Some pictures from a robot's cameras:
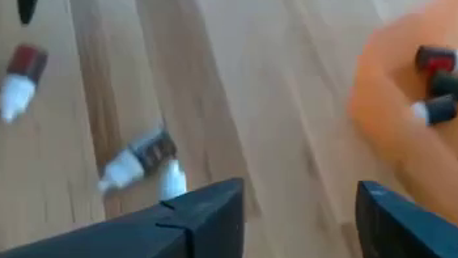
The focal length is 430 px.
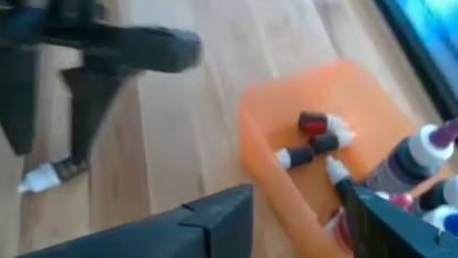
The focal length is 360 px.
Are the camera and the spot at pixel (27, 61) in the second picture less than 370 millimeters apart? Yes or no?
Yes
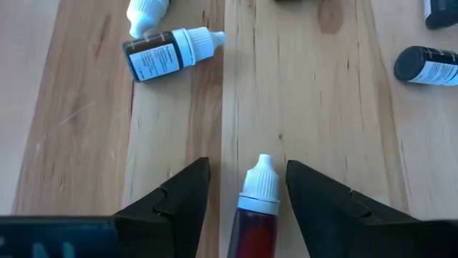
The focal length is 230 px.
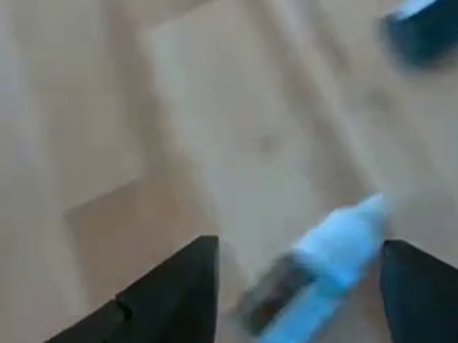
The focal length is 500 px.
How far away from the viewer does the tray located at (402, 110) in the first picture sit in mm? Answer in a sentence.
Its depth is about 233 millimeters.
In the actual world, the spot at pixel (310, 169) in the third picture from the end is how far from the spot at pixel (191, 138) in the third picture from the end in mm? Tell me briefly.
Roughly 105 millimeters in a straight line.
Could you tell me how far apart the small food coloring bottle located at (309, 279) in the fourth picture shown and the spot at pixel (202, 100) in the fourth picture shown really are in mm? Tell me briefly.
~73 millimeters
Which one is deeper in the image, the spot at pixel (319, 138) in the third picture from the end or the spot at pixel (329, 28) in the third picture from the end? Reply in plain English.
Farther: the spot at pixel (329, 28) in the third picture from the end
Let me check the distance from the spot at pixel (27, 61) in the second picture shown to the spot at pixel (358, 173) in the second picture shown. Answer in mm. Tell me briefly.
Straight line: 267 millimeters.
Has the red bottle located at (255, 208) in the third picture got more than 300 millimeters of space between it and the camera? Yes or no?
No
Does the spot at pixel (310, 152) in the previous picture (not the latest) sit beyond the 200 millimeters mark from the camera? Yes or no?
No
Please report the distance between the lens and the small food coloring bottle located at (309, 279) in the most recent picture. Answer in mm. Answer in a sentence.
It's about 127 millimeters away.
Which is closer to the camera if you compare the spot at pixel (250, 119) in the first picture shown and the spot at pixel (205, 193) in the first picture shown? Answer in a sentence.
It looks like the spot at pixel (205, 193) in the first picture shown is nearer.
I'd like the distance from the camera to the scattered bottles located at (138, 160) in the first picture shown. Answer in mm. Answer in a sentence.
The scattered bottles located at (138, 160) in the first picture shown sits about 243 millimeters away.
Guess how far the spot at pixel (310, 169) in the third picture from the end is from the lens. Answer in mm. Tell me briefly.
Somewhere near 311 millimeters.
